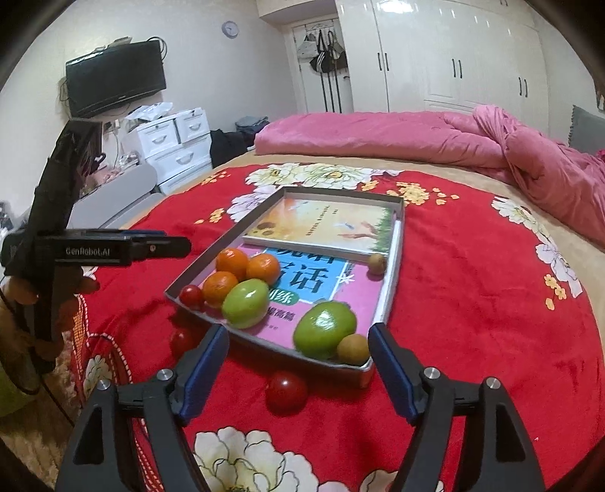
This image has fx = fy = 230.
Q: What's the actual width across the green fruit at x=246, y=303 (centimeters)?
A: 5
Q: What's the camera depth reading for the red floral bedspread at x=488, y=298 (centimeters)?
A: 19
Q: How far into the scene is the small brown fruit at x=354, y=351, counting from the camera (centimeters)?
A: 15
